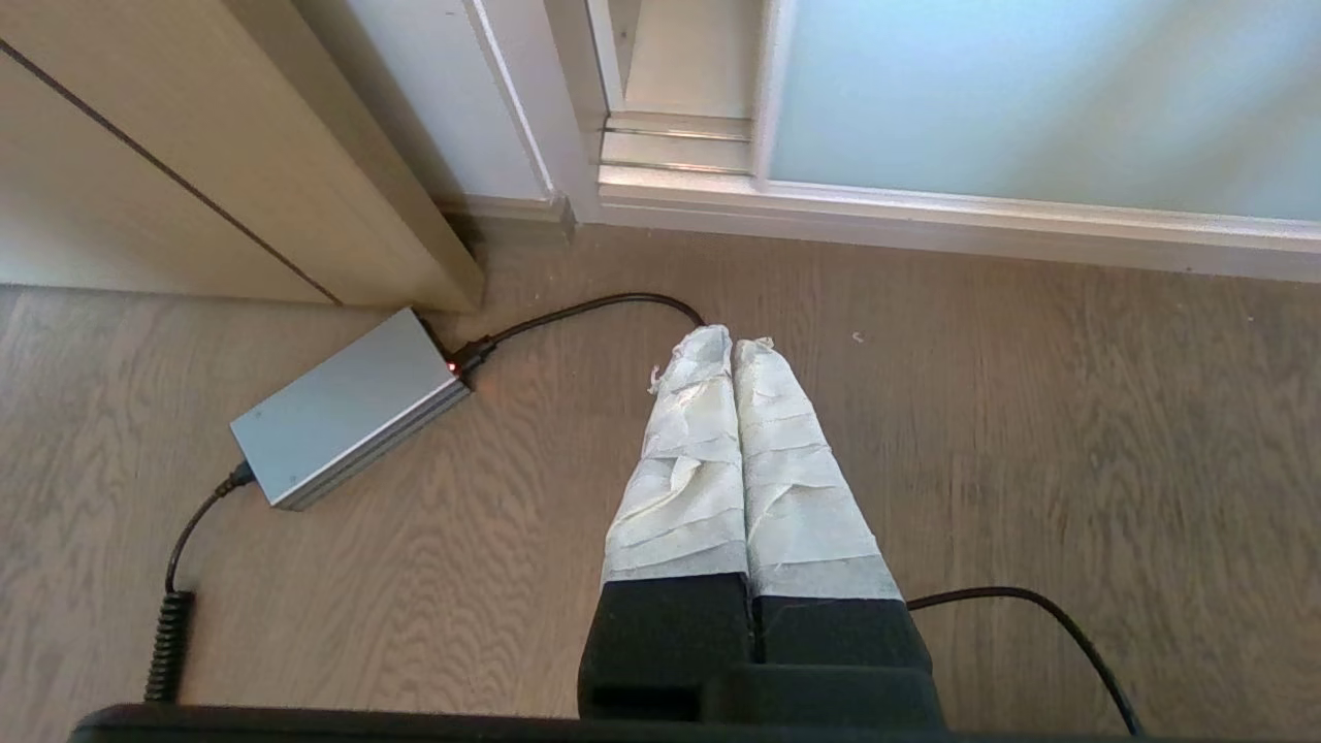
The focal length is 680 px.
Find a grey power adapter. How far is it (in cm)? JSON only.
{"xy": [351, 409], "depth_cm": 66.5}
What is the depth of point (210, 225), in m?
0.568
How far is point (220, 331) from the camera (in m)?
0.753
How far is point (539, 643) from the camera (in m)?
0.642
